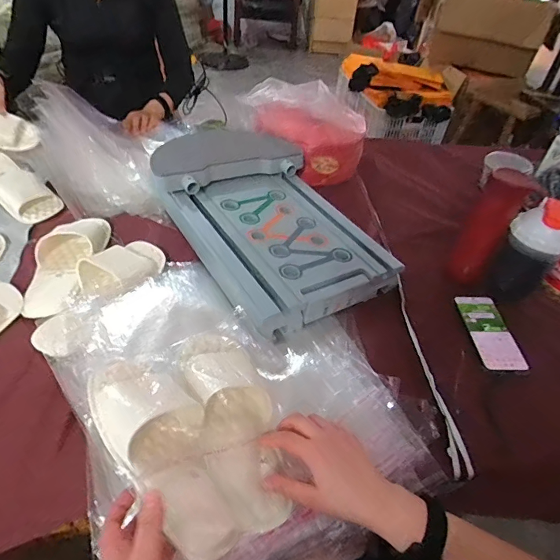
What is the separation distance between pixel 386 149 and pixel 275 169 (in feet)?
1.740

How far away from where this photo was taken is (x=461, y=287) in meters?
0.782

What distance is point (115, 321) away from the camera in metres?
0.595

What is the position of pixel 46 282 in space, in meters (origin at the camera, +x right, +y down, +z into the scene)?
(-0.396, 0.003, 0.691)

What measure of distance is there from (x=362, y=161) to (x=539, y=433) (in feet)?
2.587

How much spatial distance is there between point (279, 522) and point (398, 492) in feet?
0.432

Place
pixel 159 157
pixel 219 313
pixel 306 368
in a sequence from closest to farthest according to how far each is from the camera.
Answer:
pixel 306 368 < pixel 219 313 < pixel 159 157

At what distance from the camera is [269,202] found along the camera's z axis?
2.792ft

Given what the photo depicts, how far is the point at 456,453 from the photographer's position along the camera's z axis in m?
0.543

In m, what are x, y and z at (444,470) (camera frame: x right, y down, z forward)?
(0.211, 0.244, 0.523)

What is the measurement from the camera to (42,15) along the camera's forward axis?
117.8 centimetres

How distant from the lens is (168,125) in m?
1.164

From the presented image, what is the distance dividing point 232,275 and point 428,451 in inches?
14.94

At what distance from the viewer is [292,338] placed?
2.201 feet

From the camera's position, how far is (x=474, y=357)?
667 millimetres

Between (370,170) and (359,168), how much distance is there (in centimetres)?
3.1

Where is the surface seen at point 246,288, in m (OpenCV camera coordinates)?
(-0.053, 0.013, 0.639)

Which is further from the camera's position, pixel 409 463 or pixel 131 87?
pixel 131 87

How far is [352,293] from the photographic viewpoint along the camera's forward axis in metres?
0.706

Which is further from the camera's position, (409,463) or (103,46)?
(103,46)

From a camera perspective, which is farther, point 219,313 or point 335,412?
point 219,313

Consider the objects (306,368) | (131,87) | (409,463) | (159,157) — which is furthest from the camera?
(131,87)

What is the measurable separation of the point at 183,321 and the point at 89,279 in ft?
0.646
